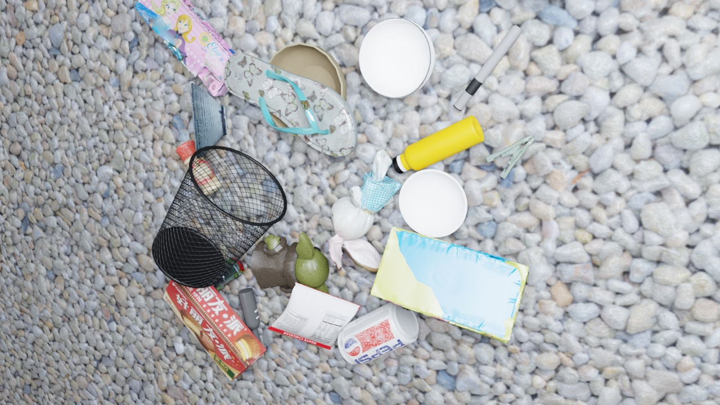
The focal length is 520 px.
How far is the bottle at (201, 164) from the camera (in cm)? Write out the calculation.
Edges: (183, 143), (215, 191)
Physical size ≈ 11.4 cm
Apparent size = √((215 - 183)² + (191 - 143)²) = 58 px
Depth = focal length × physical size / apparent size = 520 × 11.4 / 58 = 102.2 cm
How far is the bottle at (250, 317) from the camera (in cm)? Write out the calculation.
Edges: (248, 287), (260, 341)
Physical size ≈ 11.3 cm
Apparent size = √((260 - 248)² + (341 - 287)²) = 55 px
Depth = focal length × physical size / apparent size = 520 × 11.3 / 55 = 106.8 cm
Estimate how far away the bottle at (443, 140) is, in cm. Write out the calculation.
Edges: (394, 168), (481, 126)
Physical size ≈ 14.9 cm
Apparent size = √((481 - 394)² + (168 - 126)²) = 97 px
Depth = focal length × physical size / apparent size = 520 × 14.9 / 97 = 79.9 cm
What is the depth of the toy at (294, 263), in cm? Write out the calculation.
Edges: (250, 264), (328, 264)
Physical size ≈ 14.5 cm
Apparent size = 328 - 250 = 78 px
Depth = focal length × physical size / apparent size = 520 × 14.5 / 78 = 96.7 cm
